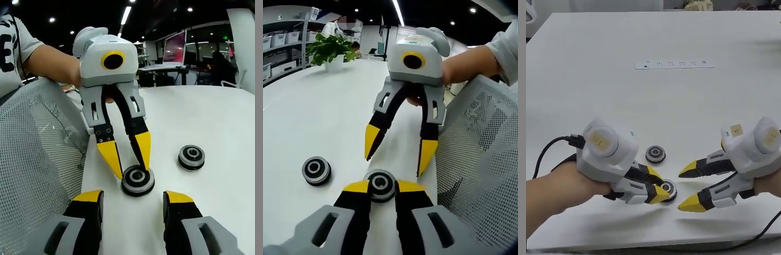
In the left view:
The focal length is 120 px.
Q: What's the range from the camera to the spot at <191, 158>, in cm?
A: 14.3 centimetres
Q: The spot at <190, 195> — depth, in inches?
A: 4.4 inches
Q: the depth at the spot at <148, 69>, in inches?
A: 21.4 inches
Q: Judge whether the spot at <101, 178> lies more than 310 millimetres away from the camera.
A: no
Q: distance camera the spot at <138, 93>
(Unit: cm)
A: 16.1 centimetres
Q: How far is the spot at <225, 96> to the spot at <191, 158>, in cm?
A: 54.3 centimetres
